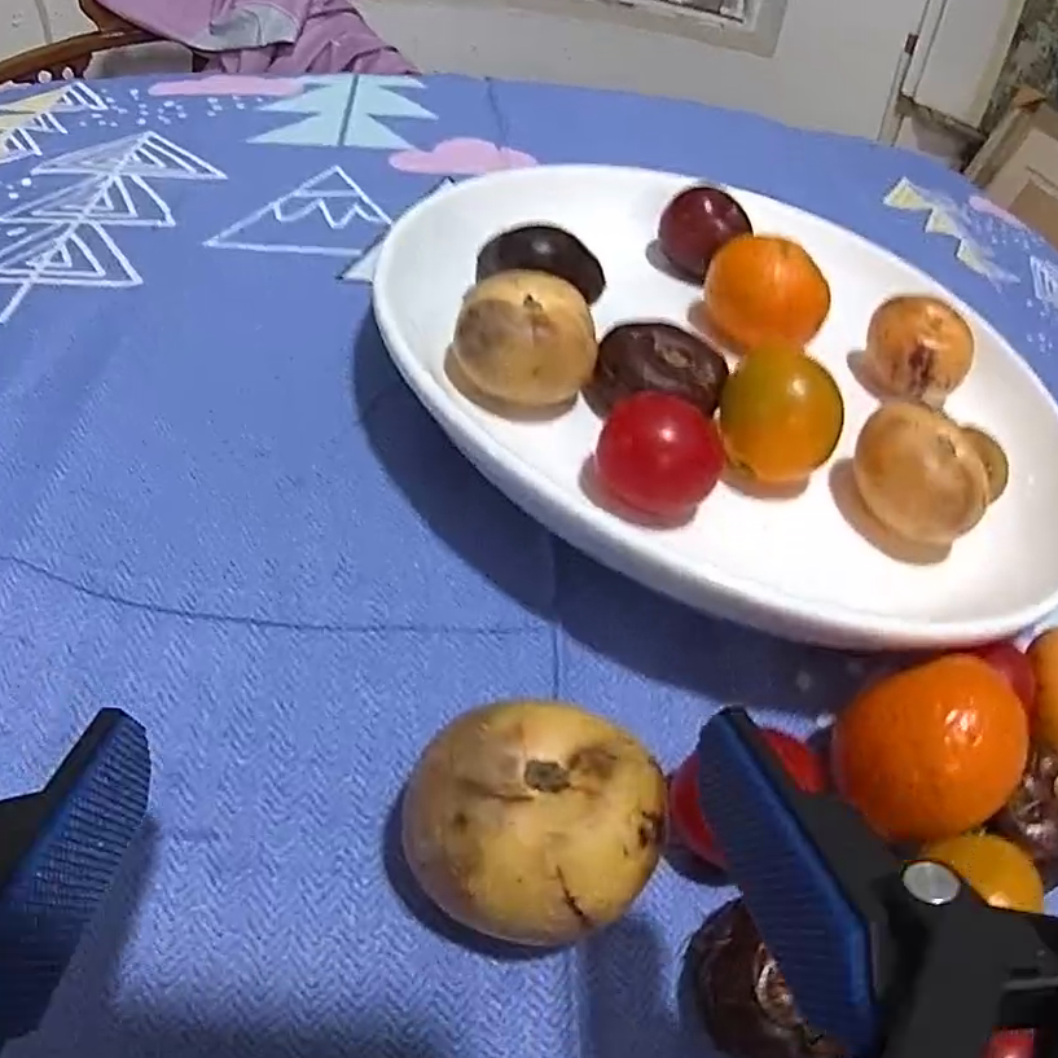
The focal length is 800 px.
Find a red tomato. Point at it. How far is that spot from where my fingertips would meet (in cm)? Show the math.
Where the fingertips would meet: at (418, 719), depth ≈ 13.1 cm
Red tomato: at (657, 452), depth ≈ 18.9 cm
Forward = object depth − fingertip depth = 18.9 − 13.1 = 5.8 cm
Right of the fingertips ≈ 5.8 cm
Down from the fingertips ≈ -4.9 cm
Straight-line distance = √(forward² + right² + down²) = √(5.8² + 5.8² + (-4.9)²) = 9.6 cm
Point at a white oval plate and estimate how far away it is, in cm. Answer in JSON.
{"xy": [926, 592], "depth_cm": 19.6}
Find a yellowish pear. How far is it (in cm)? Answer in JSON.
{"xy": [534, 820], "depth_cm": 11.9}
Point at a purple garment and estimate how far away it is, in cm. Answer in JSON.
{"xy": [240, 7], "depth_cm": 85.1}
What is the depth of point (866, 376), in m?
0.276
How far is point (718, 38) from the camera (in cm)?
115.6
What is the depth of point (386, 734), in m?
0.165
